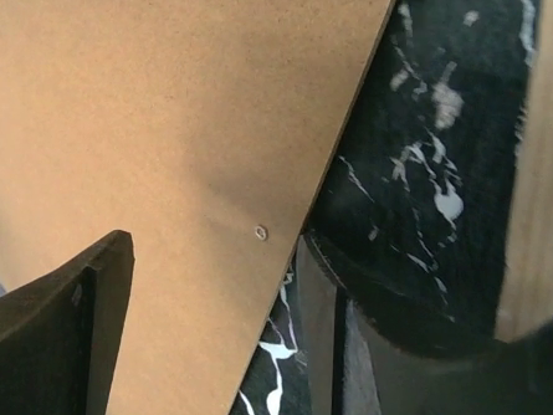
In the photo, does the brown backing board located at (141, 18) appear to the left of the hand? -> Yes.
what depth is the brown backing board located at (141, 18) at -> Maybe 6.4 in.
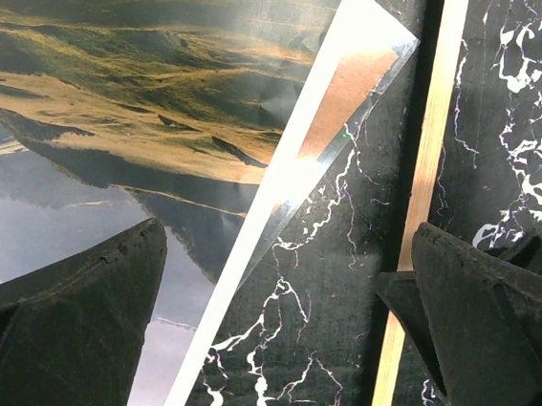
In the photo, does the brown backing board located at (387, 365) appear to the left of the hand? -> No.
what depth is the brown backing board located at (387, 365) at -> Maybe 11.6 in.
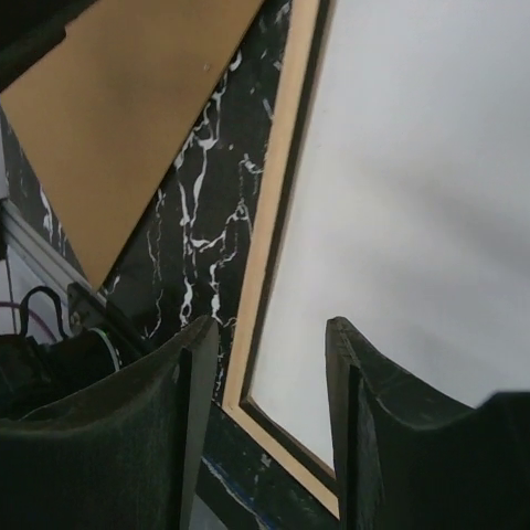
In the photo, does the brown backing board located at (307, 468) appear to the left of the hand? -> No.
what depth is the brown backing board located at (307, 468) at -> Maybe 12.0 in.
